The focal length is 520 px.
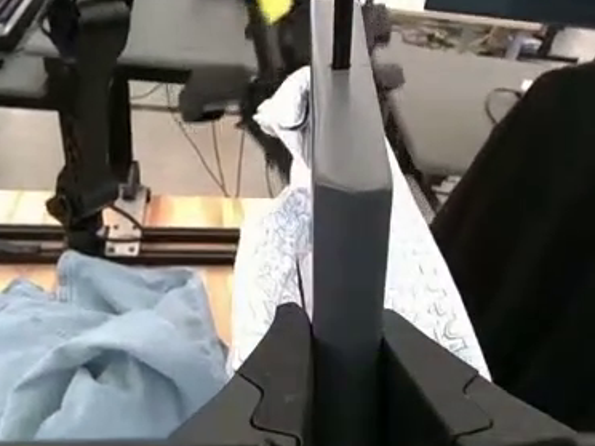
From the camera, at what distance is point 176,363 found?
551 mm

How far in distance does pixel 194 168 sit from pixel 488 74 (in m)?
1.43

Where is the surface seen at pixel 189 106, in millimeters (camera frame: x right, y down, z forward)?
(-80, -86, 383)

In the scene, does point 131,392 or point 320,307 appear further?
point 131,392

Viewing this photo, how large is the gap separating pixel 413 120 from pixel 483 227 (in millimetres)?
471

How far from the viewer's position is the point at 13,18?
114.3cm

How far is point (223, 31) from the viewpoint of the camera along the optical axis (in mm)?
1167

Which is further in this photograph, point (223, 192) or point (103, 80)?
point (223, 192)

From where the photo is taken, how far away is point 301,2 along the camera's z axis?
39.5 centimetres

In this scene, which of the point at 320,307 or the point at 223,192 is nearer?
the point at 320,307

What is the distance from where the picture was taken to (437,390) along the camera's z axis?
6.9 centimetres

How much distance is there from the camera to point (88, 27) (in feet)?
1.82

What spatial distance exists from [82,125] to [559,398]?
2.012 ft

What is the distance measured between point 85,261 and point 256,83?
1.626 ft

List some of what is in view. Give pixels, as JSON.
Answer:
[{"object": "grey hanger", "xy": [347, 195]}]

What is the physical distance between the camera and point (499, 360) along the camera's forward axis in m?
0.52

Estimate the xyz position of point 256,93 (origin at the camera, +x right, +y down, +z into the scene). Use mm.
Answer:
(-30, -93, 377)

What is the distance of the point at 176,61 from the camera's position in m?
1.01
